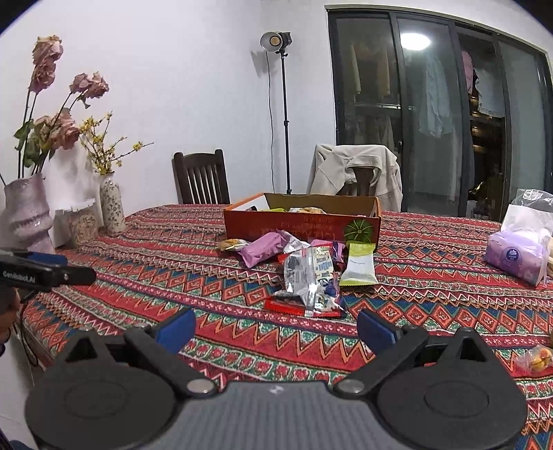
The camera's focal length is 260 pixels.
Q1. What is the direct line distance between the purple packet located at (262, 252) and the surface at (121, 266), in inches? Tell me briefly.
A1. Approximately 11.6 inches.

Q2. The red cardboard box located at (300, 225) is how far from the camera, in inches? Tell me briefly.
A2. Around 19.7 inches.

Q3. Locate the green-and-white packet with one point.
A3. (359, 264)

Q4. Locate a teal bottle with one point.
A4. I don't see any teal bottle in this image.

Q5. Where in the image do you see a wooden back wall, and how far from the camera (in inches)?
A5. I can't see the wooden back wall here.

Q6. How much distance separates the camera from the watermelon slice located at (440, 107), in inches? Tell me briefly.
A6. I don't see any watermelon slice in this image.

